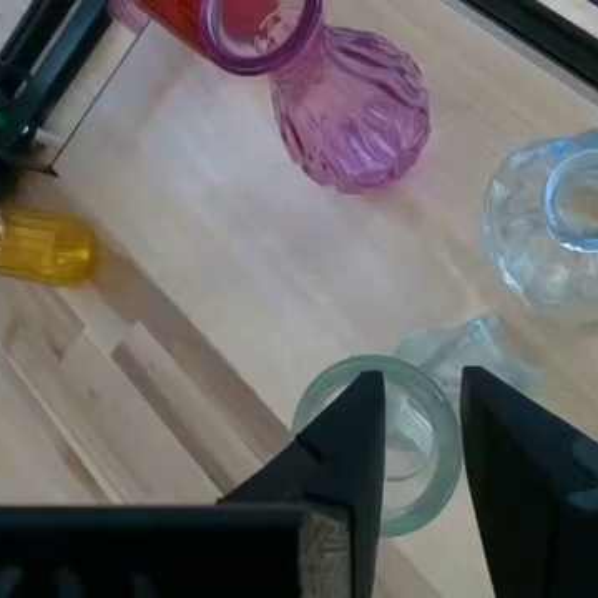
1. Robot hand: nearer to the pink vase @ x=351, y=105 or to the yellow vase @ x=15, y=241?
Go with the pink vase.
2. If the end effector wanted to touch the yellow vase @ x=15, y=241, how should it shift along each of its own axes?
Move 29.0 cm to the left, 4.8 cm down and 31.1 cm forward.
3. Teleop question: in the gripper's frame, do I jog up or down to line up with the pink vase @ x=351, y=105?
In gripper coordinates, the vertical direction toward the pink vase @ x=351, y=105 is up.
